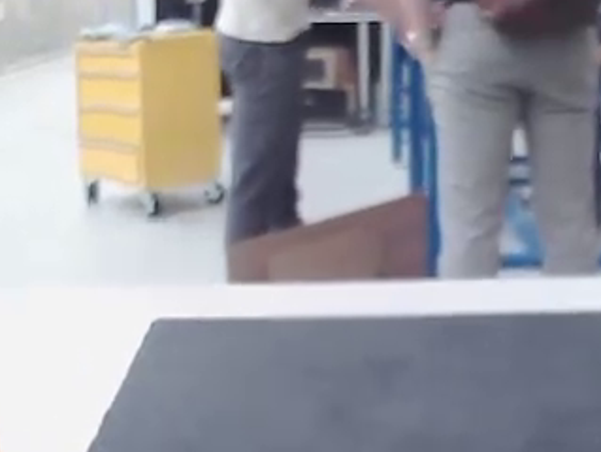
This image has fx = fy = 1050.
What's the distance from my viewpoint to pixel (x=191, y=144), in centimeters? about 545.8 centimeters
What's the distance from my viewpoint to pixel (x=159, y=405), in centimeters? about 79.7 centimeters
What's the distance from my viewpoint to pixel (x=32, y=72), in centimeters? about 941.6 centimeters
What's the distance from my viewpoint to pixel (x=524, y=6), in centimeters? about 236.1 centimeters
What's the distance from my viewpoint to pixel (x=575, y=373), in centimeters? about 83.7 centimeters
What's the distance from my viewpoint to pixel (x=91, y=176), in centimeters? about 570.7 centimeters
